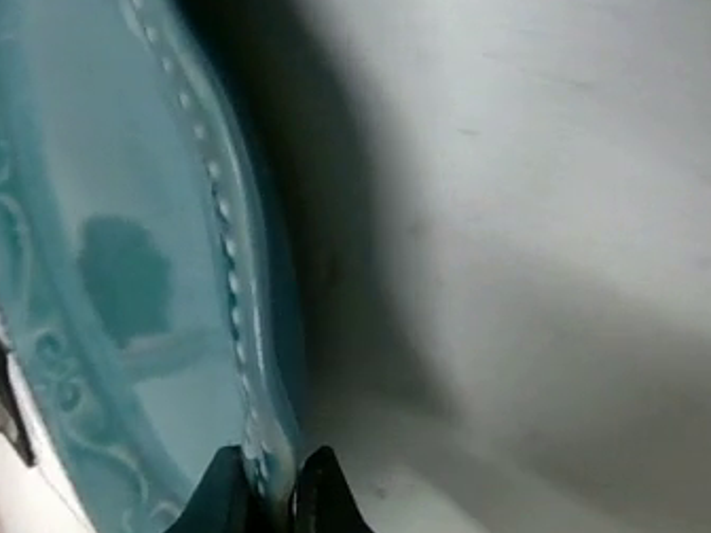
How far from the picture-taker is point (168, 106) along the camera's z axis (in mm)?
158

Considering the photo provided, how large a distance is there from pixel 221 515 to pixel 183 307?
0.292 feet

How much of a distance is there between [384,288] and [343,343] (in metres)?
0.020

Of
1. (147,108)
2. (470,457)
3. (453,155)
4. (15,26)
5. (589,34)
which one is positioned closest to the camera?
(589,34)

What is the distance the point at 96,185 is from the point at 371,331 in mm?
98

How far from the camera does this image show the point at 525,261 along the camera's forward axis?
0.339ft

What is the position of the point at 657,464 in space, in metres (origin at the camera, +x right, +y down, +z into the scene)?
(0.036, 0.024, 0.099)

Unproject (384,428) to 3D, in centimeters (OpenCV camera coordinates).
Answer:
(0.5, 2.8, 14.3)

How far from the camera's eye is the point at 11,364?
1.333 feet

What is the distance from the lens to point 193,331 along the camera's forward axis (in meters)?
0.189

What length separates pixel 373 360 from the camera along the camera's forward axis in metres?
0.139

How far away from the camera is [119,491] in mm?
234

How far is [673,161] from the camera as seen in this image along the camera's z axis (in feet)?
0.274

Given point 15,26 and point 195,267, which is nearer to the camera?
point 195,267

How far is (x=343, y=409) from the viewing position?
0.152 metres

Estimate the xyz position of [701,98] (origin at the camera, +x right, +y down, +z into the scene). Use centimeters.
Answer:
(3.1, -1.5, 7.9)

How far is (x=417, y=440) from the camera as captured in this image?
0.137 meters

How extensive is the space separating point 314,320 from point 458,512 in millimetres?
42

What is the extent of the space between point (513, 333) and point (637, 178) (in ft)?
0.096

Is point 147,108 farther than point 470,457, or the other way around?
point 147,108

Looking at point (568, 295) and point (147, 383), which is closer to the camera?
point (568, 295)

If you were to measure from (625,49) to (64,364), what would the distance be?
0.205 metres

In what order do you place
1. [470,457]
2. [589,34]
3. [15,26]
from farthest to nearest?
1. [15,26]
2. [470,457]
3. [589,34]
